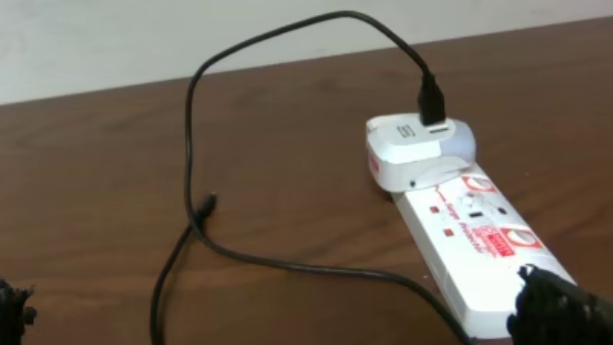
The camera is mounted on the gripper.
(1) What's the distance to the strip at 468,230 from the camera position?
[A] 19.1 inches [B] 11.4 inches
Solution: B
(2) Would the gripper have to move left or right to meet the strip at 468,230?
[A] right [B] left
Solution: A
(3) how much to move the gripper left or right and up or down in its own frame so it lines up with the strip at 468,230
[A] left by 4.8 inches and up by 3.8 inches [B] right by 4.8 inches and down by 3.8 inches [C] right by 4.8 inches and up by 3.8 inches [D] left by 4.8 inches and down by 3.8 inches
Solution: B
